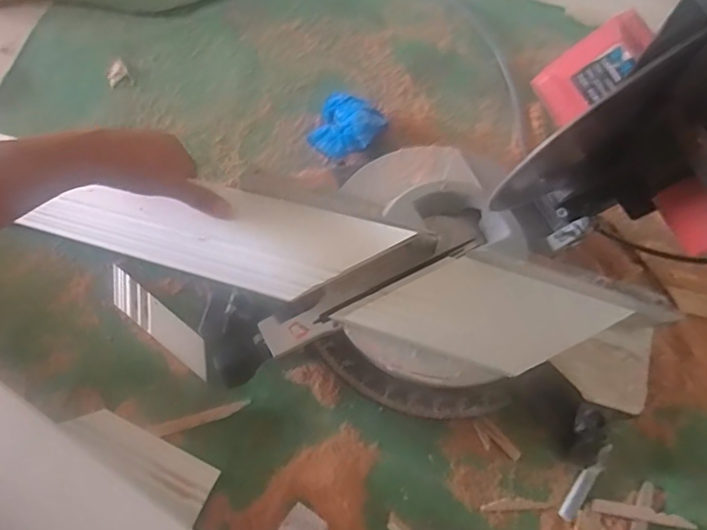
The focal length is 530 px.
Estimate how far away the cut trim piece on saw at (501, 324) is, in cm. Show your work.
Edges: (335, 318), (632, 311)
Physical size ~ 29.2 cm
Size in the image = sqrt((632 - 335)**2 + (318 - 311)**2) = 297 px
Distance = focal length * physical size / size in the image = 530 * 29.2 / 297 = 52.1 cm
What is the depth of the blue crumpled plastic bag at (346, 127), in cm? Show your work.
Edges: (366, 100), (324, 158)
Physical size ~ 8.8 cm
Size in the image = sqrt((366 - 324)**2 + (158 - 100)**2) = 72 px
Distance = focal length * physical size / size in the image = 530 * 8.8 / 72 = 64.8 cm
